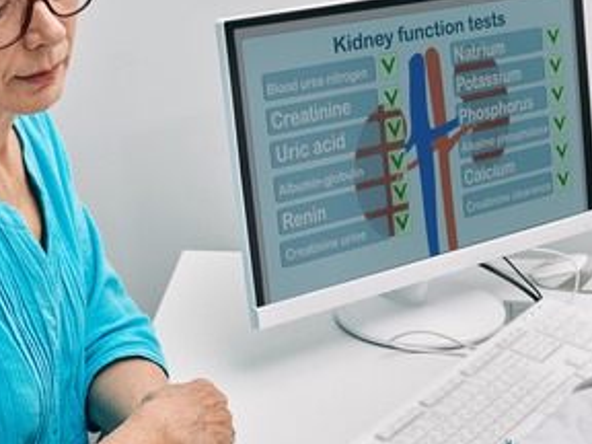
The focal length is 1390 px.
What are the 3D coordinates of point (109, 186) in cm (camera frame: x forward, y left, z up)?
(227, 30, 6)

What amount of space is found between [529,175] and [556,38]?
0.63 feet

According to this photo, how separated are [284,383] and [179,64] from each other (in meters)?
0.66

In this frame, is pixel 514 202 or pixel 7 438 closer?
pixel 7 438

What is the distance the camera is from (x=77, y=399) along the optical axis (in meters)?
1.65

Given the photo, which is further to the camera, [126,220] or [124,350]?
[126,220]

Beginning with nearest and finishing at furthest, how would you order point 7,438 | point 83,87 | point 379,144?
1. point 7,438
2. point 379,144
3. point 83,87

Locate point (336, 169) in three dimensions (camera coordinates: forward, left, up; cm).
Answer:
(175, -5, 7)

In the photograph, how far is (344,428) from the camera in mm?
1625

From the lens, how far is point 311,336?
74.0 inches

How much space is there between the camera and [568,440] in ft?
4.71

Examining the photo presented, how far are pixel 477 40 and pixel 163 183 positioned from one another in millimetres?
646

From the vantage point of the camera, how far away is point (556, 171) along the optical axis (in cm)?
193

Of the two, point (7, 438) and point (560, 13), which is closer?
point (7, 438)

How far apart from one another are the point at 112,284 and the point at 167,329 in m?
0.17

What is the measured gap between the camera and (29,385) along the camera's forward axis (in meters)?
1.48

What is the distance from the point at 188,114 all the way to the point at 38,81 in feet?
2.42

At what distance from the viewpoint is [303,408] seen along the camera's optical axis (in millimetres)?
1682

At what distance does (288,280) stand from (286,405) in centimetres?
16

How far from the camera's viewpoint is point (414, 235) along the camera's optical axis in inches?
71.9

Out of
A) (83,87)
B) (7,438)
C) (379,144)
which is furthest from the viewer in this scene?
(83,87)

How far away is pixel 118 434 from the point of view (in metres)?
1.47

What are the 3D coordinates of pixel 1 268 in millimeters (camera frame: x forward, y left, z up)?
(1457, 308, -49)
